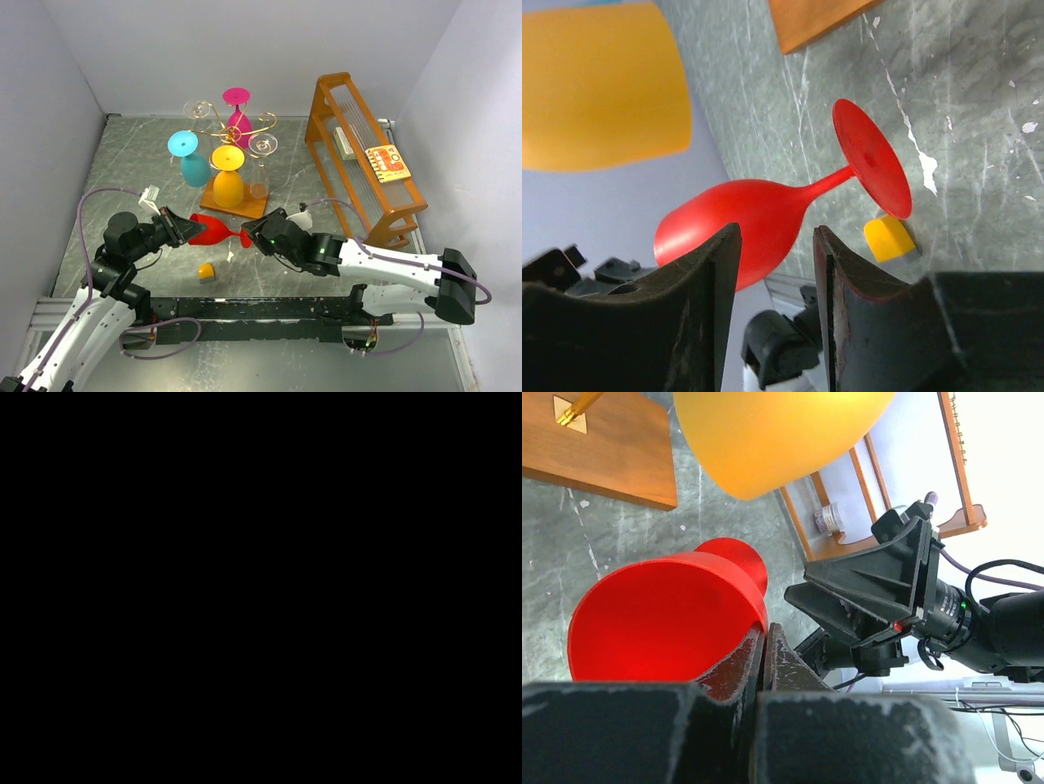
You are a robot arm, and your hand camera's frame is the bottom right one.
### In this image, which is closer: point <915, 454> or point <772, 466>?
Point <772, 466>, I think.

### please estimate depth for point <915, 451>
71.4 centimeters.

### Point <900, 518> — depth?
32.3 centimeters or so.

### What's the depth of point <659, 463> in this frame?
I'd say 34.2 centimeters.

### Of point <928, 608> and point <976, 718>, which has the smaller depth?
That's point <928, 608>.

